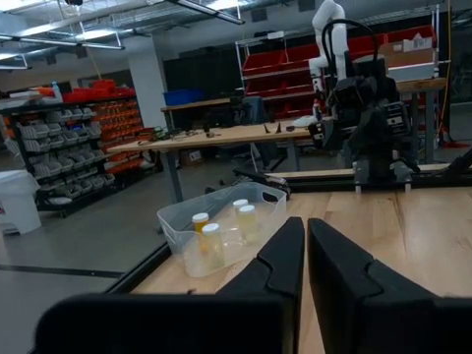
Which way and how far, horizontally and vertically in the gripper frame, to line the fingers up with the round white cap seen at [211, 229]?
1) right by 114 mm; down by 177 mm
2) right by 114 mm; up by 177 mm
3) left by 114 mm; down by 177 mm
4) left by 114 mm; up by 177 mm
3
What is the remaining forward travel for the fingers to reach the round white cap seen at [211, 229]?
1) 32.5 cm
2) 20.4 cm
1
